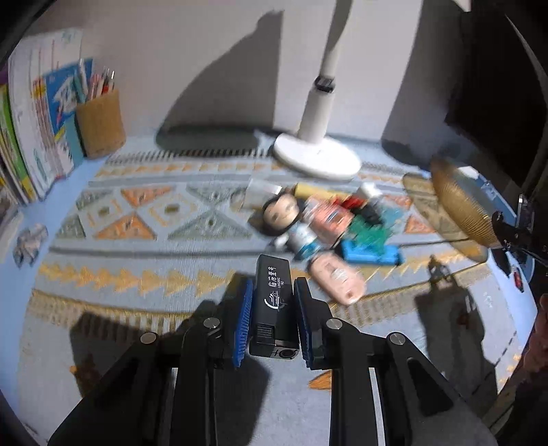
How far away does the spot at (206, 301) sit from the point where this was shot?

That's 16.2 cm.

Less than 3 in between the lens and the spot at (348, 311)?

no

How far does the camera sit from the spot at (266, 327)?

Maybe 9.2 cm.

